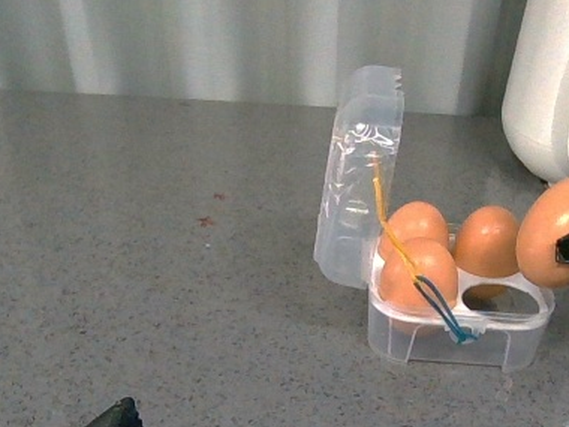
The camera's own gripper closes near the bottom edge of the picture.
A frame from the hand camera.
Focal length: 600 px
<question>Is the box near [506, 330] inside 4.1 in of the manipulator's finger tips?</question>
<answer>No</answer>
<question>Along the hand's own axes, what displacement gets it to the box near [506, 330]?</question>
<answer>3.2 in to the right; 4.0 in down; 7.2 in forward</answer>
